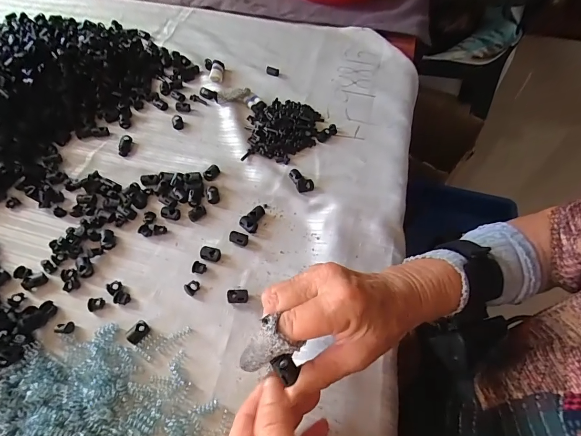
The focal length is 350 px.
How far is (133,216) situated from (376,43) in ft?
1.40

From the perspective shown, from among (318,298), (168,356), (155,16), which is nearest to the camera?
(318,298)

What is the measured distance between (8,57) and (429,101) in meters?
0.72

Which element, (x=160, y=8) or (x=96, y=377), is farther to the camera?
(x=160, y=8)

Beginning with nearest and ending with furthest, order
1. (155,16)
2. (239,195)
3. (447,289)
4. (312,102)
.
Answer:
(447,289) < (239,195) < (312,102) < (155,16)

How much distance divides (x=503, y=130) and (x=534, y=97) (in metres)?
0.15

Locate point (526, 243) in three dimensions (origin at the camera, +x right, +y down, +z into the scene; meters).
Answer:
(0.196, 0.021, 0.287)

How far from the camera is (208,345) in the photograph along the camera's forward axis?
309mm

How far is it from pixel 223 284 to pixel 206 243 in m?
0.05

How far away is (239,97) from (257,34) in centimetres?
16.0

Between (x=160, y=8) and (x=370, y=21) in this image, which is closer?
(x=370, y=21)

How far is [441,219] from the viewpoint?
2.074ft

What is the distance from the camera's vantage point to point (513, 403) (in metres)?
0.25

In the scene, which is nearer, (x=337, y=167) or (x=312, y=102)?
(x=337, y=167)

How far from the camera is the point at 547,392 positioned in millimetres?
224

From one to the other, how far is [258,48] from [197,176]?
27.5cm

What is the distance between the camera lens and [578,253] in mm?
257

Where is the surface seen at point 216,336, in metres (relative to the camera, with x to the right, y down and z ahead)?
(-0.067, 0.107, 0.314)

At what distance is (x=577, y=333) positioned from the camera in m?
0.25

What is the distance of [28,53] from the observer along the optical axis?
0.46m

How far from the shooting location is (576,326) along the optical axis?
253 millimetres

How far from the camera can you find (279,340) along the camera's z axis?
0.22 metres

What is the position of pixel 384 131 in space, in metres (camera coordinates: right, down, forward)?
(0.122, -0.112, 0.452)
